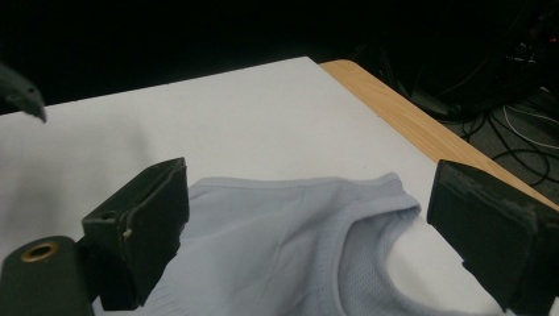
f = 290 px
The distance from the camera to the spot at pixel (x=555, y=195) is 45 inches.
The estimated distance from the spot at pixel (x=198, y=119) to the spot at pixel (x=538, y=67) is 74 inches.
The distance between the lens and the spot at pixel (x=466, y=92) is 53 inches.
